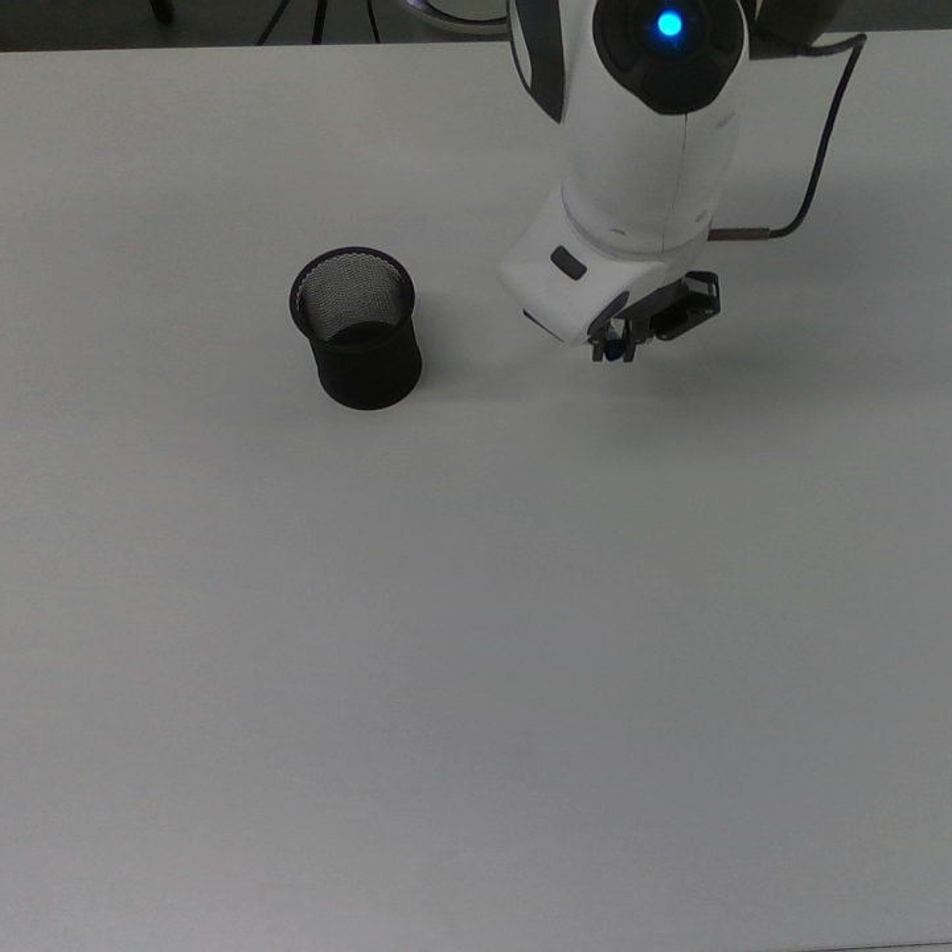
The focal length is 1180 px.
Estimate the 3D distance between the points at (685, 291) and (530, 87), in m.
0.197
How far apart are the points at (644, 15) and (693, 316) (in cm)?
28.7
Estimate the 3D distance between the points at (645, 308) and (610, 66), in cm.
21.2
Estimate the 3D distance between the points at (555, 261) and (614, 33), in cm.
15.2
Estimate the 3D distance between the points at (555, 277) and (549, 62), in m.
0.116
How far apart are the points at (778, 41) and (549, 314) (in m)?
0.186
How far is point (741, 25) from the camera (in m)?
0.526
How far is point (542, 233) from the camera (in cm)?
64.8
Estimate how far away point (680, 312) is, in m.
0.795
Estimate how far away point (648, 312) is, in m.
0.721
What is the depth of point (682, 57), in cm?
51.8
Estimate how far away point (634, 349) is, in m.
0.840
